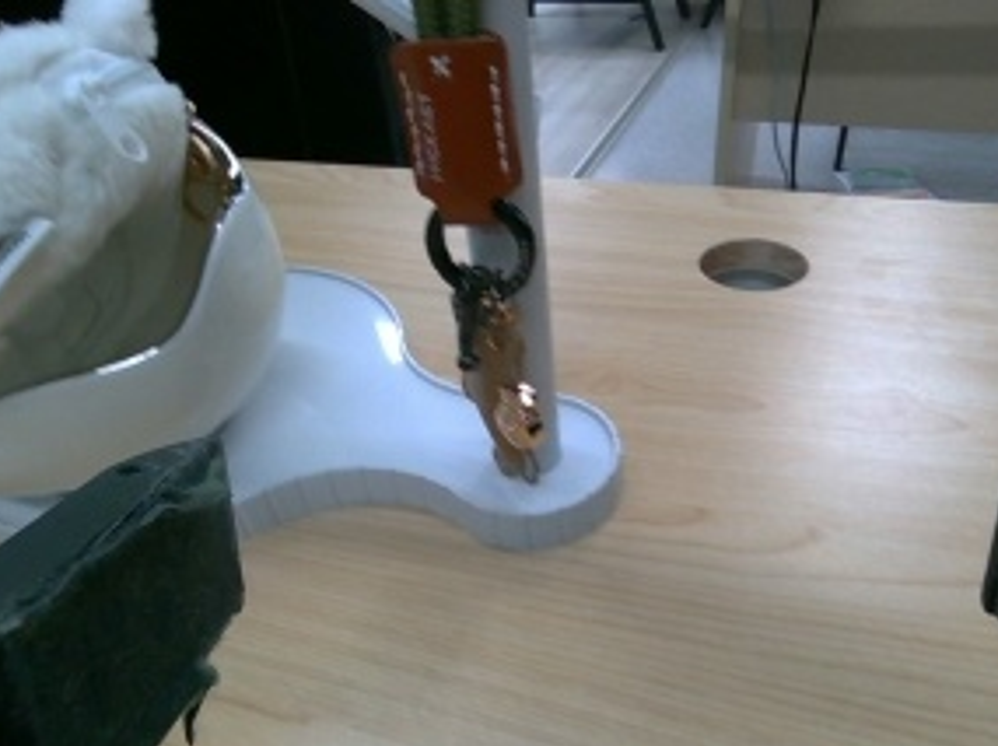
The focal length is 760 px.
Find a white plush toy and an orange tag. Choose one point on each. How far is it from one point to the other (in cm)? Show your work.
White plush toy: at (1, 267), depth ≈ 16.5 cm
Orange tag: at (449, 68), depth ≈ 15.9 cm
Gap across the image ≈ 10.7 cm
Depth gap = 16.5 - 15.9 = 0.6 cm
Straight-line distance = √(gap across the image² + depth gap²) = √(10.7² + 0.6²) = 10.7 cm
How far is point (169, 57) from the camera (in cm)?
127.0
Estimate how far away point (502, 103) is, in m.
0.165
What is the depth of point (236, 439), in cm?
26.1
